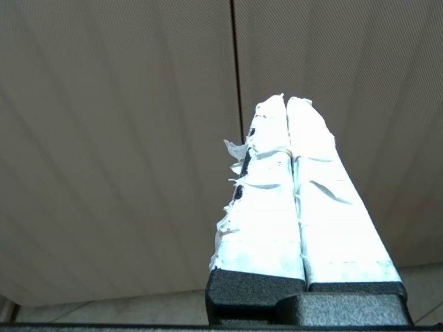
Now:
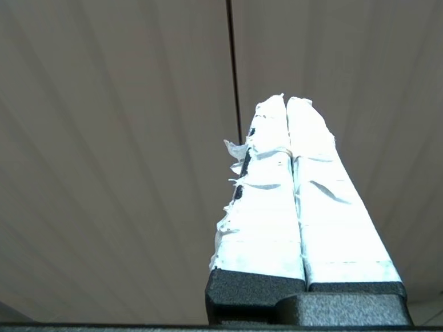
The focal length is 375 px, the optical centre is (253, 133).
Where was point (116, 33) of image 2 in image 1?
out of view
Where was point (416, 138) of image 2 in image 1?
out of view
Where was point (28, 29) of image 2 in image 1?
out of view
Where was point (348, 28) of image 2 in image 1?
out of view
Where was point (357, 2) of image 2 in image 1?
out of view
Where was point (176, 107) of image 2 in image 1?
out of view
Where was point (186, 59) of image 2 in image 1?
out of view
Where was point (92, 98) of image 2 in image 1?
out of view
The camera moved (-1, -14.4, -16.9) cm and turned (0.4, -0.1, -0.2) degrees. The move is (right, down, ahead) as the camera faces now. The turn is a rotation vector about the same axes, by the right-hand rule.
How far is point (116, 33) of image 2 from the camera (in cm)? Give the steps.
Same point in image 1: out of view, so can't triangulate
Estimated depth ≈ 24.9 cm
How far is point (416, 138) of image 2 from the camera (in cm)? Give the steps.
Same point in image 1: out of view, so can't triangulate
Estimated depth ≈ 37.9 cm
